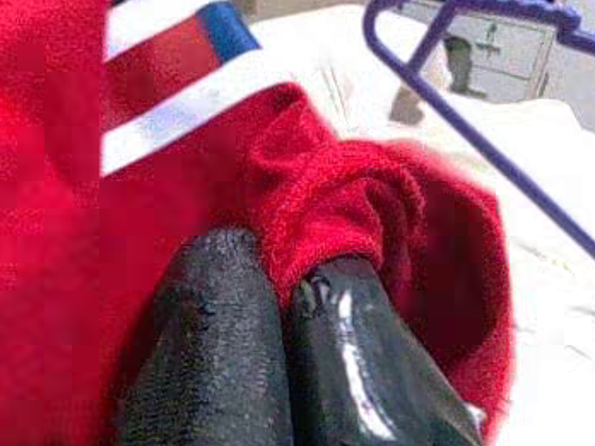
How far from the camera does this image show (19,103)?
9.3 centimetres

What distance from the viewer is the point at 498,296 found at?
0.342 feet

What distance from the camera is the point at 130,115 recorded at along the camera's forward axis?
10.4 cm

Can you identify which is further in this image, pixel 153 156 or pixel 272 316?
pixel 153 156

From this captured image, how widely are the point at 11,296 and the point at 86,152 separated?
0.023 meters

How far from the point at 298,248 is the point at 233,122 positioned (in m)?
0.033

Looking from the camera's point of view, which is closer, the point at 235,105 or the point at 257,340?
the point at 257,340

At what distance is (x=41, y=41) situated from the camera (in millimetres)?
95

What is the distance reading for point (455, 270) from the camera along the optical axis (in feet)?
0.347

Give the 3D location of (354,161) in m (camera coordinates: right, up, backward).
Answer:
(0.007, 0.008, -0.090)

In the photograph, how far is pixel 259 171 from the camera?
0.332 feet

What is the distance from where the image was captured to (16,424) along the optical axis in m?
0.085

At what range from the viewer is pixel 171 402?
62 mm

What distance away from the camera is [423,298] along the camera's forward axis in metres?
0.107

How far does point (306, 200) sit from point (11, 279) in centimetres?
3.9

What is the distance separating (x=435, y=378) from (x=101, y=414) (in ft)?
0.152

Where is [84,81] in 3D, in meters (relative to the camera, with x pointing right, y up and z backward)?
(-0.031, 0.020, -0.097)

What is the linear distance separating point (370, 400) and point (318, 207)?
0.030 meters

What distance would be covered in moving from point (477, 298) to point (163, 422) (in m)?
0.058

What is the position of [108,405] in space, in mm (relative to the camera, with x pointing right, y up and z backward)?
(-26, -25, -92)
